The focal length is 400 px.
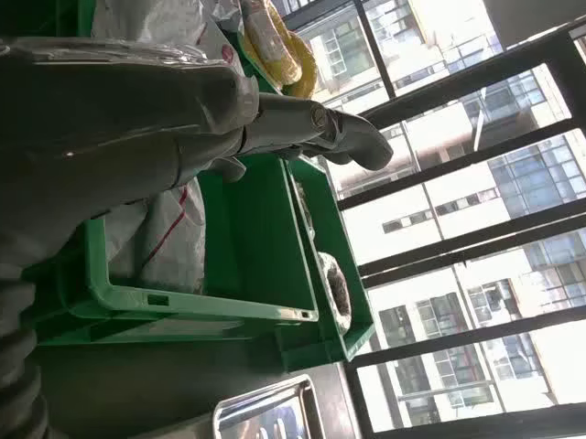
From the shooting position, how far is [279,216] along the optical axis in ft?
2.11

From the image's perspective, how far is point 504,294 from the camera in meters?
3.07

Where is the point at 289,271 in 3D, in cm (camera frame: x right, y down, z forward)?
(-0.5, 8.0, 61.3)

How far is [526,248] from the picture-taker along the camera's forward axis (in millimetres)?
3015

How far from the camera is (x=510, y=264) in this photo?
3071mm

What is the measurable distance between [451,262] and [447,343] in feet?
2.20

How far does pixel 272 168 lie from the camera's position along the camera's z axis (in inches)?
26.40

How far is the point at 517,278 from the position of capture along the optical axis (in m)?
3.03

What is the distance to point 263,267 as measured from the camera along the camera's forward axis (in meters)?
0.63

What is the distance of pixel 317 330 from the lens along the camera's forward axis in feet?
2.17

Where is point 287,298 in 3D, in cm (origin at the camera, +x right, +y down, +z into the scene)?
(-0.9, 12.1, 60.2)

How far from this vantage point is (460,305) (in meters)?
3.27

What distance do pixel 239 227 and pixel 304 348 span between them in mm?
234

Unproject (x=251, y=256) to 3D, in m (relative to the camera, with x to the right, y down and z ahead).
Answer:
(-0.068, 0.060, 0.641)
